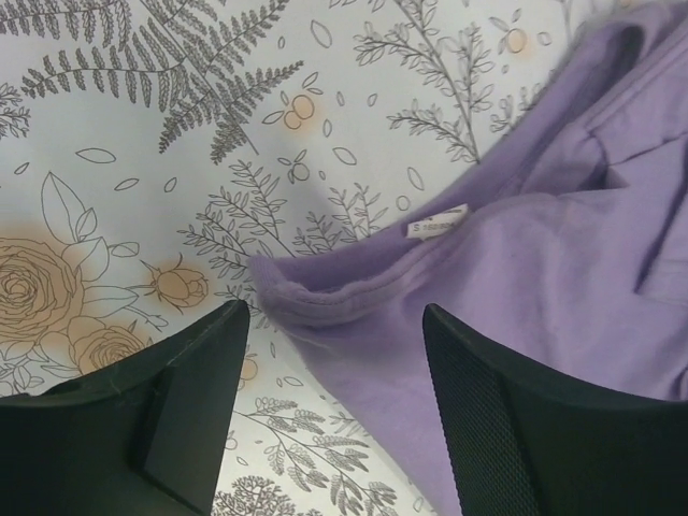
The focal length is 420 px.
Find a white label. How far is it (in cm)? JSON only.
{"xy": [433, 226], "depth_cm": 18.0}
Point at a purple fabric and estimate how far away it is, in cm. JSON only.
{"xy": [564, 268], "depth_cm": 18.6}
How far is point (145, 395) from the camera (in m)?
0.07
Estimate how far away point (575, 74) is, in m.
0.18
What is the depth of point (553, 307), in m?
0.19
